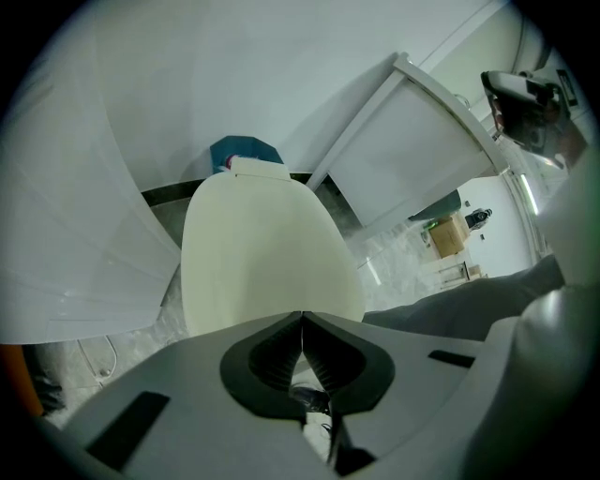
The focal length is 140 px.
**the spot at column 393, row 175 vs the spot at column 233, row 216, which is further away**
spot at column 393, row 175

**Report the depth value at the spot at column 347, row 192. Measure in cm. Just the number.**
65.5

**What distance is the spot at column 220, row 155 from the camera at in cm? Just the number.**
39.6

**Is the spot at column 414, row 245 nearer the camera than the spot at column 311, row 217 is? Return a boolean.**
false

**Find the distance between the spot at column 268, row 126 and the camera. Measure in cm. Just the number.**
40.8

